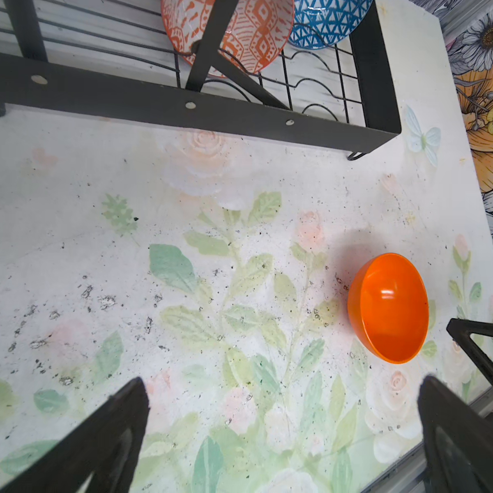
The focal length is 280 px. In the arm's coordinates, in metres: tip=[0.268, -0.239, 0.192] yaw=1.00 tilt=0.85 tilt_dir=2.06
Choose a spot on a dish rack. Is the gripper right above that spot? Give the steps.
Dish rack: at (87, 57)
Spot straight below the gripper: (181, 346)
Offset right in the picture ≈ -0.101 m
Offset up in the picture ≈ 0.233 m
Picture right, in the arm's axes = (cos(yaw), sin(yaw)) = (cos(1.00), sin(1.00)) = (0.540, 0.841)
Picture up, in the arm's axes = (-sin(yaw), cos(yaw)) = (-0.841, 0.540)
Move = offset right × picture right + offset up × picture up = -0.101 × (0.540, 0.841) + 0.233 × (-0.841, 0.540) = (-0.250, 0.041) m
Goal = tip + move = (0.268, -0.239) + (-0.250, 0.041) = (0.018, -0.198) m
Length of the move = √((-0.250)² + 0.041²) = 0.253 m
Lined up (within 0.02 m)? 0.253 ≥ 0.02, so no
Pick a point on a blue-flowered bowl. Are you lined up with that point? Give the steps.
Blue-flowered bowl: at (325, 19)
Spot straight below the gripper: (181, 346)
Offset right in the picture ≈ 0.141 m
Offset up in the picture ≈ 0.375 m
Picture right, in the arm's axes = (cos(yaw), sin(yaw)) = (cos(1.00), sin(1.00)) = (0.540, 0.841)
Picture up, in the arm's axes = (-sin(yaw), cos(yaw)) = (-0.841, 0.540)
Move = offset right × picture right + offset up × picture up = 0.141 × (0.540, 0.841) + 0.375 × (-0.841, 0.540) = (-0.239, 0.321) m
Goal = tip + move = (0.268, -0.239) + (-0.239, 0.321) = (0.029, 0.082) m
Length of the move = √((-0.239)² + 0.321²) = 0.400 m
Lined up (within 0.02 m)? 0.400 ≥ 0.02, so no
